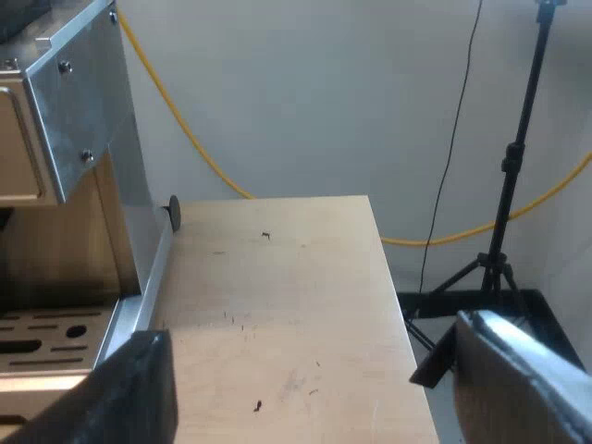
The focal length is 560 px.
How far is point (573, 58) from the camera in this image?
123.5 centimetres

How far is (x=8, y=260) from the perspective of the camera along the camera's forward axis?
564mm

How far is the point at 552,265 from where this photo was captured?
5.112 ft

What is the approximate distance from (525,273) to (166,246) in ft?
4.03

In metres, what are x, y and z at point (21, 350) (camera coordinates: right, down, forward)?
(-0.263, 0.110, 0.530)

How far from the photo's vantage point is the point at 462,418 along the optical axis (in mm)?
116

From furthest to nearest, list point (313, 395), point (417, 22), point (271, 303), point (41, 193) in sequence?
1. point (417, 22)
2. point (271, 303)
3. point (313, 395)
4. point (41, 193)

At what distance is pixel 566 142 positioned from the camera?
1349 millimetres

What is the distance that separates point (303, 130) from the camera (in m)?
1.29

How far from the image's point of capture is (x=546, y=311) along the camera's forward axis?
1630 millimetres

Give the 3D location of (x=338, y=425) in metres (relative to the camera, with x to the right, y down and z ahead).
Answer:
(0.031, 0.176, 0.519)

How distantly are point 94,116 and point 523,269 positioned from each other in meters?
1.41

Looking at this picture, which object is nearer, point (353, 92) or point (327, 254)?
point (327, 254)

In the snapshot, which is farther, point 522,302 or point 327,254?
point 522,302

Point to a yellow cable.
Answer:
(191, 138)

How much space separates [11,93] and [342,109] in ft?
3.15

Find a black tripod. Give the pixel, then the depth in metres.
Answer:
[508,186], 1.136 metres

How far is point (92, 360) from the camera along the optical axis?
512 millimetres

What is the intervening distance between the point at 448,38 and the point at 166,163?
0.68 metres
